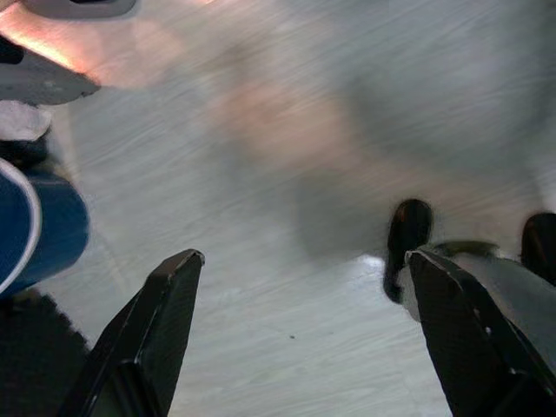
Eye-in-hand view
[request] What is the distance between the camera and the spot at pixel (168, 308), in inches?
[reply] 3.2 in
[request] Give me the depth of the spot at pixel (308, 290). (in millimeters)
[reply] 682 mm
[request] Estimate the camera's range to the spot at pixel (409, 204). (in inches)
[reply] 24.6 in
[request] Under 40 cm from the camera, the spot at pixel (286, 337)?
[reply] no
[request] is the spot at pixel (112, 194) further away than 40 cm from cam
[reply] yes
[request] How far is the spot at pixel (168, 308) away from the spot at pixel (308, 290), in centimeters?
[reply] 62.2 cm
